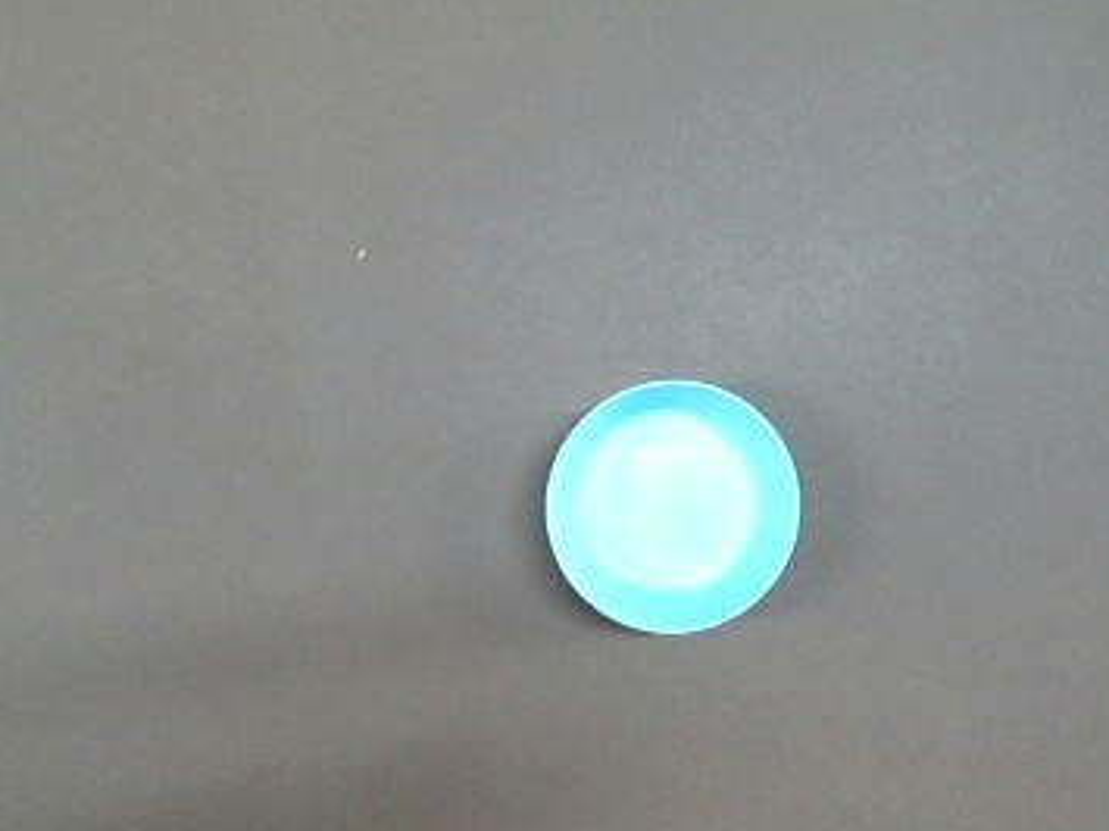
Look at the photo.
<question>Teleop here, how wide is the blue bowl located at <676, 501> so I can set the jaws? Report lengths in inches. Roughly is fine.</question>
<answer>Approximately 5 in.</answer>
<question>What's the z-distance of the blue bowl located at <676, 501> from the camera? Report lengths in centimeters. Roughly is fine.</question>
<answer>60 cm, roughly.</answer>
